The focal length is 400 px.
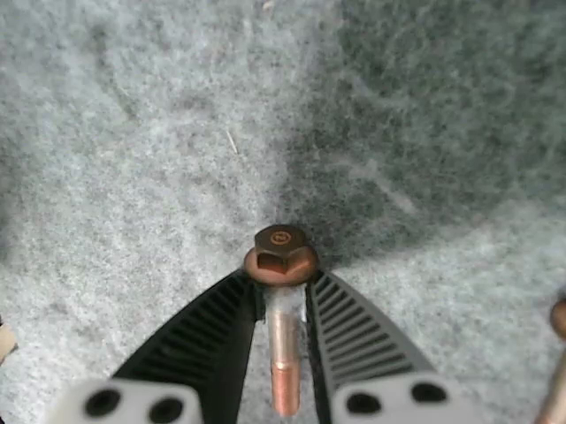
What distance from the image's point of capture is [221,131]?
0.11 metres

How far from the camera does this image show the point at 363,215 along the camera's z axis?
0.11m

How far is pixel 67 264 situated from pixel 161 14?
100mm

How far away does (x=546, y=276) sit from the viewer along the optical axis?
0.11 meters

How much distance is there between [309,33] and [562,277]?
0.09 metres

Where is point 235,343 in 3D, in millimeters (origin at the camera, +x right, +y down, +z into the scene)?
(-12, 33, 100)

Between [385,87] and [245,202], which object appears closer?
[385,87]

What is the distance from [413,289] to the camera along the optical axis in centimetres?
11.8

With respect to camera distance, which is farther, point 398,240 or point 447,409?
point 398,240

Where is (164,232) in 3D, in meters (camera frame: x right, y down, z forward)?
(-0.039, 0.007, 0.131)

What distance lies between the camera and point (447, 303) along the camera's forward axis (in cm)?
11.7

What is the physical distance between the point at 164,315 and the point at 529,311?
4.75 inches

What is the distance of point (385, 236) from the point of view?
112 mm

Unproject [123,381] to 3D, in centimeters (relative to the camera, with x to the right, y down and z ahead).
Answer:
(-3.1, 3.3, 7.8)

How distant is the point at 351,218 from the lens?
11.2cm

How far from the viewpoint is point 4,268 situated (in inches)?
6.32

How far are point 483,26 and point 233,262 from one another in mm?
93

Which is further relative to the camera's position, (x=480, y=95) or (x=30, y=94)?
(x=30, y=94)

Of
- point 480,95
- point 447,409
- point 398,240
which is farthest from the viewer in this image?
point 398,240

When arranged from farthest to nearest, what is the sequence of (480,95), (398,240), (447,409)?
(398,240)
(480,95)
(447,409)

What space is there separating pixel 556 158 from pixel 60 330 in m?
0.19

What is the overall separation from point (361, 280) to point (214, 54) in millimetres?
76

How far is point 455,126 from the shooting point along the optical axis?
9.4 centimetres
